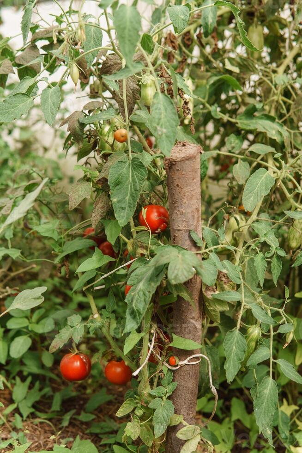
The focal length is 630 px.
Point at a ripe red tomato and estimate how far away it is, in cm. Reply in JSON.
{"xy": [75, 366], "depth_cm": 123.5}
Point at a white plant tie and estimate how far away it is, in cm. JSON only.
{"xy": [182, 364], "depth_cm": 112.6}
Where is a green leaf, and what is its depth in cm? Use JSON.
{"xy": [126, 187], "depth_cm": 104.3}
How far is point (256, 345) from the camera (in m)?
1.106
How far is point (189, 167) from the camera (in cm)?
107.3
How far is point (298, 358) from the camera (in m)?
1.386
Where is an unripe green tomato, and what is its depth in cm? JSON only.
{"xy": [251, 341], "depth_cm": 109.7}
